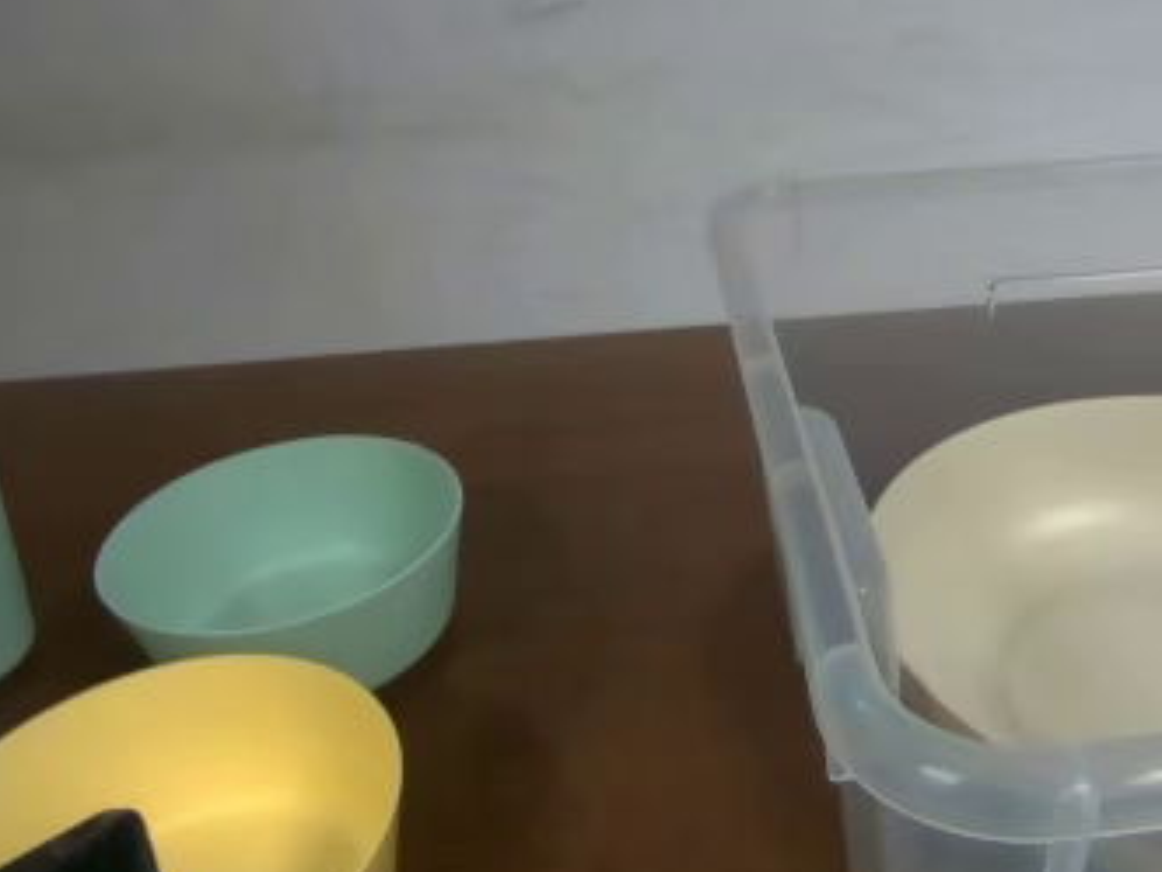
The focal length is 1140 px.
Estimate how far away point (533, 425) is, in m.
0.53
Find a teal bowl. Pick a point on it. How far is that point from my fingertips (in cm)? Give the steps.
Where the fingertips would meet: pixel (710, 867), depth ~ 9.5 cm
Teal bowl: pixel (285, 555), depth ~ 42.4 cm
Forward = object depth - fingertip depth = 42.4 - 9.5 = 32.9 cm
Right of the fingertips ~ -16.2 cm
Down from the fingertips ~ 0.0 cm
Straight-line distance = sqrt(forward**2 + right**2 + down**2) = sqrt(32.9**2 + (-16.2)**2 + 0.0**2) = 36.7 cm
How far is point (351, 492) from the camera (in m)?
0.43
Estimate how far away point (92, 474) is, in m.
0.52
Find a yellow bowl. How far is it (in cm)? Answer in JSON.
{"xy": [239, 744], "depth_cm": 31.7}
